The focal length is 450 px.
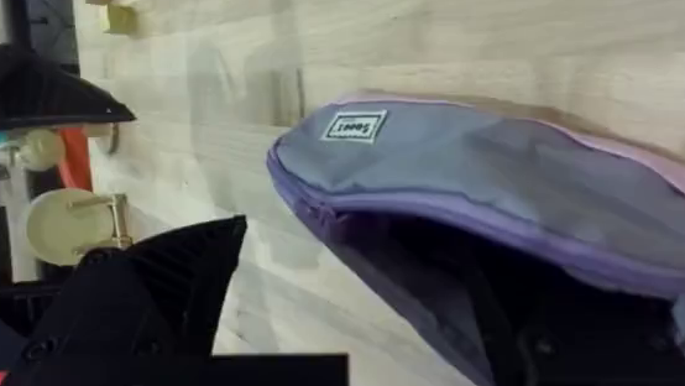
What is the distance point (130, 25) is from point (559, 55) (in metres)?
0.54

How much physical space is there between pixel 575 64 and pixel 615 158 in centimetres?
4.7

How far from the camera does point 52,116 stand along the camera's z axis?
0.845 feet

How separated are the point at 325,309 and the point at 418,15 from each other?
237mm

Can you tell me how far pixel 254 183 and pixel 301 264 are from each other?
0.09 metres

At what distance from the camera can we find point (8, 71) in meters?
0.25

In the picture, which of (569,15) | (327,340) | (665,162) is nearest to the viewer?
(665,162)

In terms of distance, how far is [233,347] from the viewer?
0.50 m

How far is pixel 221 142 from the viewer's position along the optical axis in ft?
1.50

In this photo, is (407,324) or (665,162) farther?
(407,324)

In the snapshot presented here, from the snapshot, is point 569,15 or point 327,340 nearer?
point 569,15

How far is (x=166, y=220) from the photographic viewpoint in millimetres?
586

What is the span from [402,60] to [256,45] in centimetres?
16.2

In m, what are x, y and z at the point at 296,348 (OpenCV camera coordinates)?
(-0.042, 0.141, 0.414)

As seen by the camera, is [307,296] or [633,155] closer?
[633,155]

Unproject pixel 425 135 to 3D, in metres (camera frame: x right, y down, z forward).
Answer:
(0.041, -0.029, 0.224)

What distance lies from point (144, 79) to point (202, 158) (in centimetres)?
16.6

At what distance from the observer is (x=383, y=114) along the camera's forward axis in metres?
0.24

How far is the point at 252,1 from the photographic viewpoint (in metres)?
0.39

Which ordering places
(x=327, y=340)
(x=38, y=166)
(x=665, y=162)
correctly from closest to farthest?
(x=665, y=162) → (x=327, y=340) → (x=38, y=166)

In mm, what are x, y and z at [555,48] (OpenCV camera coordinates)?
(102, -69, 216)

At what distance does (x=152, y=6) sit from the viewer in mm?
523

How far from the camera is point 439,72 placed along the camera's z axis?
264mm
